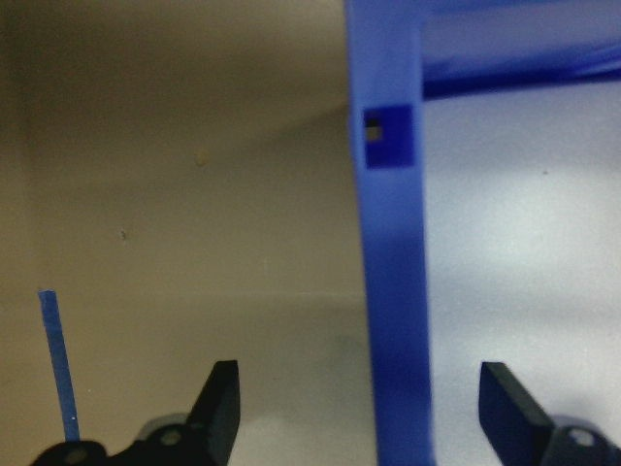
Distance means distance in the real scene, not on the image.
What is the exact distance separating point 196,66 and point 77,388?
189mm

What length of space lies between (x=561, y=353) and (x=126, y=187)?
0.224 meters

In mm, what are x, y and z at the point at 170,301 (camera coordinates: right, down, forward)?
(-76, 36, 237)

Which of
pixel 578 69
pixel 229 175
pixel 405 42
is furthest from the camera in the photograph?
pixel 229 175

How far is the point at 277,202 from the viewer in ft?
0.722

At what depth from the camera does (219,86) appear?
0.695ft

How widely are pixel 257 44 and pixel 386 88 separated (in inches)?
5.85

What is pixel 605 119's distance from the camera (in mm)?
197

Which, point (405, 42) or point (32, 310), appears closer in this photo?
point (405, 42)

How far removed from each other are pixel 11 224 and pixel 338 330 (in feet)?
0.591

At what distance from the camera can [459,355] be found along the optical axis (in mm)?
213

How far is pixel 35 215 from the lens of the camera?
0.764 ft

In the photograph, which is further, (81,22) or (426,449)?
(81,22)

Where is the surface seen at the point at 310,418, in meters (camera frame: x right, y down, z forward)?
(-0.002, 0.101, 0.244)

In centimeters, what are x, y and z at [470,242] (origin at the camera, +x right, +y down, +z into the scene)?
(7.0, 0.4, 20.3)

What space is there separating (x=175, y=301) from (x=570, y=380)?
7.79 inches

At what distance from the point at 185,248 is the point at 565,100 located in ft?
0.624

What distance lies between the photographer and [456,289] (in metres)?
0.207

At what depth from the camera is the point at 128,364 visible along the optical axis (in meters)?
0.247

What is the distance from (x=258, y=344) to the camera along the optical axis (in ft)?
0.778

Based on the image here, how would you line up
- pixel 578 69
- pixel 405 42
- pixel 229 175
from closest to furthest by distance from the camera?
pixel 405 42 → pixel 578 69 → pixel 229 175

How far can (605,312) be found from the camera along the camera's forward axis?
203 millimetres
